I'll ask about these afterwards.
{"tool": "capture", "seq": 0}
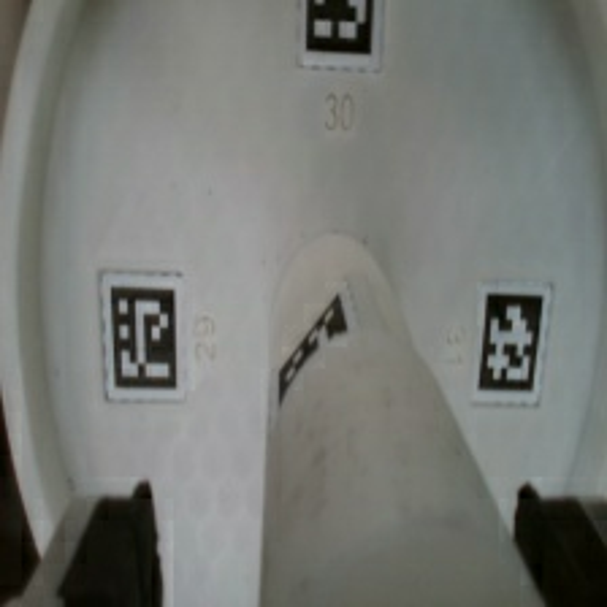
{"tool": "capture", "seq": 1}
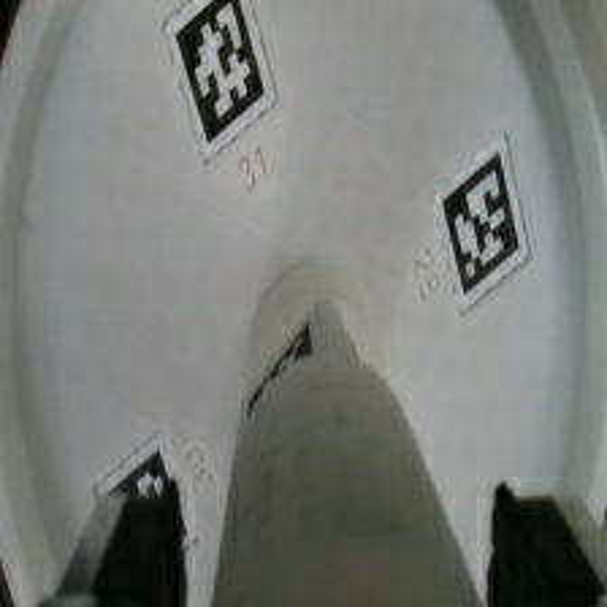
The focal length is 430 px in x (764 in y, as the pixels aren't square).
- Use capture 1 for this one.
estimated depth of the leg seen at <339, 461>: 6.2 cm
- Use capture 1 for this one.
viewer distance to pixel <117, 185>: 13.1 cm
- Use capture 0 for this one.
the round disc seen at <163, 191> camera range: 13.3 cm
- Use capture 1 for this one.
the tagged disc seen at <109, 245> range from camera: 13.3 cm
